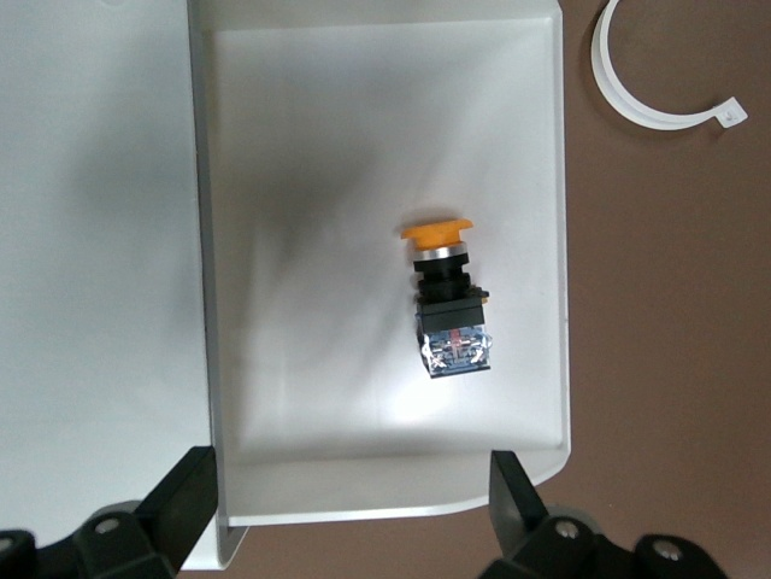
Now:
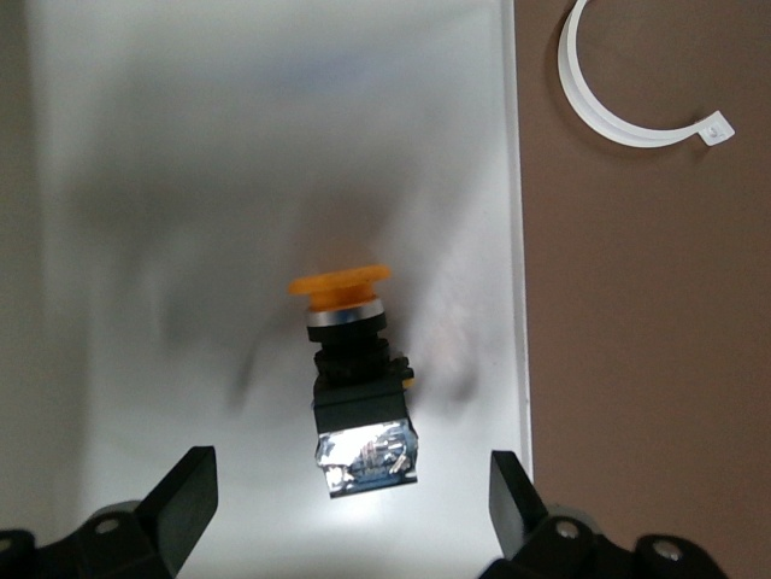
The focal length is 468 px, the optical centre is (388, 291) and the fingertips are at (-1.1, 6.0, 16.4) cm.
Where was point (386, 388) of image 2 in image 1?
[470, 304]
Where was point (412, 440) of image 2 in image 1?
[487, 340]
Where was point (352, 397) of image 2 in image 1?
[445, 309]
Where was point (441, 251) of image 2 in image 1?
[505, 210]
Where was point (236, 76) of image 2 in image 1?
[358, 83]
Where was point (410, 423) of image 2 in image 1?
[486, 328]
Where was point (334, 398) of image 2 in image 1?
[432, 310]
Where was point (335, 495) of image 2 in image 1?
[434, 376]
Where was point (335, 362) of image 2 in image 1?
[433, 285]
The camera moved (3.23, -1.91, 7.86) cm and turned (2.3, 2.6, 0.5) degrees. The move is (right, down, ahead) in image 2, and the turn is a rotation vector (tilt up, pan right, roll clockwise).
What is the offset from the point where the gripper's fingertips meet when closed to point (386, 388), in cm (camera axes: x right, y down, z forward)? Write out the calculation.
In image 1: (470, 304)
Lens distortion: small
With the camera's turn undone = (470, 304) rotated by (-2.3, -2.6, -0.5) degrees = (449, 322)
Parallax in y = 322 - 388 = -66 px
Pixels from centre = 322 - 291 = 31 px
Depth = (focal length × move down - pixels from centre × move ahead) / parallax = (468 × (-1.91) - 31 × 7.86) / (-66) = (-893.88 - 243.66) / (-66) = -1137.54 / (-66) = 17.2 cm
Right of the camera = (x - centre x) × depth / focal length = (386 - 388) × 17.2 / 468 = -0.1 cm
Down from the camera = (y - centre y) × depth / focal length = (388 - 291) × 17.2 / 468 = 3.6 cm
Offset = (right, down, depth) - fingertips = (-0.1, 3.6, 17.2) - (-1.1, 6.0, 16.4) = (1.0, -2.4, 0.8) cm
Would the fingertips close on that exact spot? no
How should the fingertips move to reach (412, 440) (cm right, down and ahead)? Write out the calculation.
In image 1: (487, 340)
Lens distortion: small
With the camera's turn undone = (487, 340) rotated by (-2.3, -2.6, -0.5) degrees = (466, 358)
Parallax in y = 358 - 440 = -82 px
Pixels from centre = 358 - 291 = 67 px
Depth = (focal length × move down - pixels from centre × move ahead) / parallax = (468 × (-1.91) - 67 × 7.86) / (-82) = (-893.88 - 526.62) / (-82) = -1420.5 / (-82) = 17.3 cm
Right of the camera = (x - centre x) × depth / focal length = (412 - 388) × 17.3 / 468 = 0.9 cm
Down from the camera = (y - centre y) × depth / focal length = (440 - 291) × 17.3 / 468 = 5.5 cm
Offset = (right, down, depth) - fingertips = (0.9, 5.5, 17.3) - (-1.1, 6.0, 16.4) = (2.0, -0.5, 0.9) cm
Would the fingertips close on that exact spot? maybe
